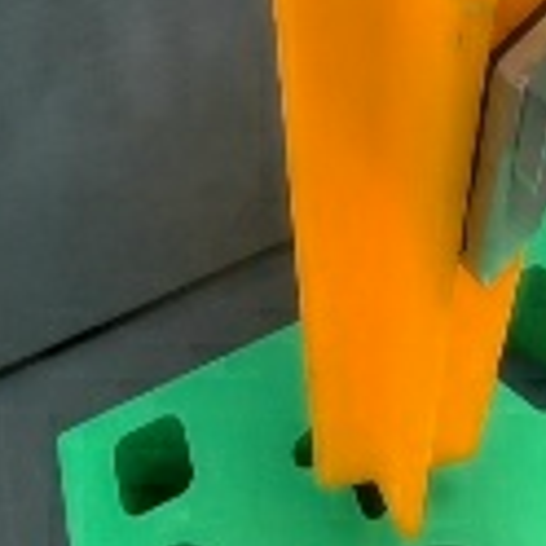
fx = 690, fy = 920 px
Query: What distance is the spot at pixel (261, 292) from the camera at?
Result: 352 millimeters
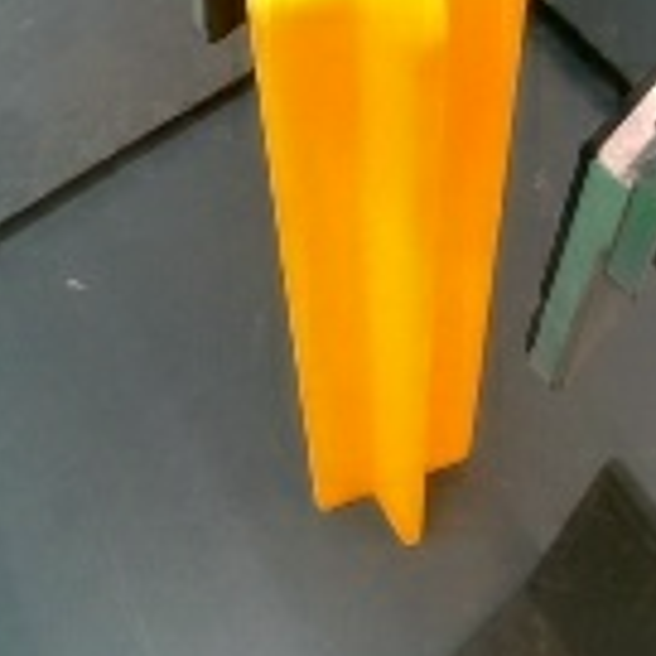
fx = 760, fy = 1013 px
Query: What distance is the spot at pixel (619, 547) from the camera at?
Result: 206 millimeters
